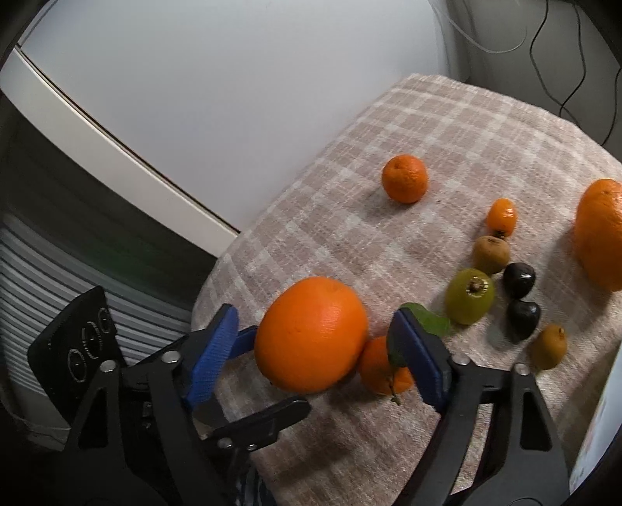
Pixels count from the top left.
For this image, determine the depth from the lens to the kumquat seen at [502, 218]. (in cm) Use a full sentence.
Judging by eye, the kumquat seen at [502, 218] is 12.4 centimeters from the camera.
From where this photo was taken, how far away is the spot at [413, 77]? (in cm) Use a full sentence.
The spot at [413, 77] sits 26.1 centimeters from the camera.
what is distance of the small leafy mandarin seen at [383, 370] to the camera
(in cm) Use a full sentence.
The small leafy mandarin seen at [383, 370] lies at roughly 11.2 centimeters from the camera.
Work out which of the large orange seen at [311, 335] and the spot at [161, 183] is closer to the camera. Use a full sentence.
The large orange seen at [311, 335] and the spot at [161, 183] differ in depth, and the closer of them is the large orange seen at [311, 335].
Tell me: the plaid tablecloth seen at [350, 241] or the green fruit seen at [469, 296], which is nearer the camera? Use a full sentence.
Of the green fruit seen at [469, 296] and the plaid tablecloth seen at [350, 241], the one nearer the lens is the green fruit.
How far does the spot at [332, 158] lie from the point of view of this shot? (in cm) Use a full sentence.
Along the camera's viewing axis, the spot at [332, 158] is 25.9 centimeters out.
